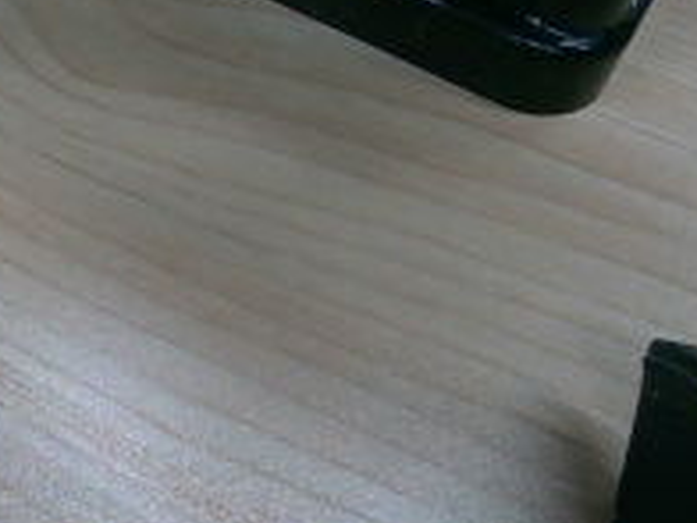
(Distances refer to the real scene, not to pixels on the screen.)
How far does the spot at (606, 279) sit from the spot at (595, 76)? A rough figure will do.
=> Close to 33 millimeters.
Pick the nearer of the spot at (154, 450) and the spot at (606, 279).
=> It's the spot at (154, 450).
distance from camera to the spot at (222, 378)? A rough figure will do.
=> That's 103 millimeters.
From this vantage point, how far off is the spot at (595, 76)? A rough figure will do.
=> I'd estimate 132 millimeters.
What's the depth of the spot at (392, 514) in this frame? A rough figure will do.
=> It's about 98 millimeters away.
